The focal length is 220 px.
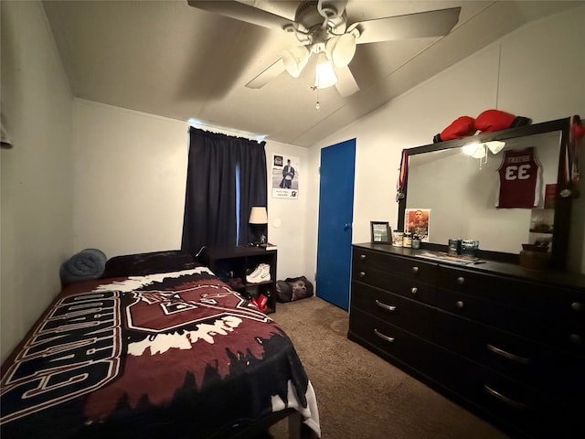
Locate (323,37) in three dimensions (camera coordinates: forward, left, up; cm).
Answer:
(121, -17, 101)

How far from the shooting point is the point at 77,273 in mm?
1675

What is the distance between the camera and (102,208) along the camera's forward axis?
2.18 metres

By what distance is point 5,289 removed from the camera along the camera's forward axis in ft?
2.94

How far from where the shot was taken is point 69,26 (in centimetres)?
136

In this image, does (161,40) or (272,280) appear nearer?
(161,40)

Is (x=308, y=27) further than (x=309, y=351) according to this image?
No

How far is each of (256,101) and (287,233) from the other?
6.01 feet

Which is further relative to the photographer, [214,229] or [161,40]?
[214,229]

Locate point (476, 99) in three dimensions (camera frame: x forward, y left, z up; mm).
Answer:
(1749, -1470, 959)

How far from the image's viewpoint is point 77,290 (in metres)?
1.50

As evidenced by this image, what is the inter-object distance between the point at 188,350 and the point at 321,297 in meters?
2.50

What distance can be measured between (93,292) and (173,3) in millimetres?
1846

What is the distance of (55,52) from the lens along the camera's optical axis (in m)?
1.49

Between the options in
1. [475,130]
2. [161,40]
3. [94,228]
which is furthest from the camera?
[94,228]

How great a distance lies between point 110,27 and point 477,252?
2.98 metres

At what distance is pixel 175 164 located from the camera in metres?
2.50

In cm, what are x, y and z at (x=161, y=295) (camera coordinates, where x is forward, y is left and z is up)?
(145, 87, -50)

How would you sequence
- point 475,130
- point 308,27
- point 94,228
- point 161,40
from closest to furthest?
1. point 308,27
2. point 161,40
3. point 475,130
4. point 94,228

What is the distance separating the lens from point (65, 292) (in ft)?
4.87

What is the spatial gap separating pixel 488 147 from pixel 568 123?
1.26 feet

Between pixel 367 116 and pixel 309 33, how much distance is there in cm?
157

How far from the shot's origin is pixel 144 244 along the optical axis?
2391 millimetres
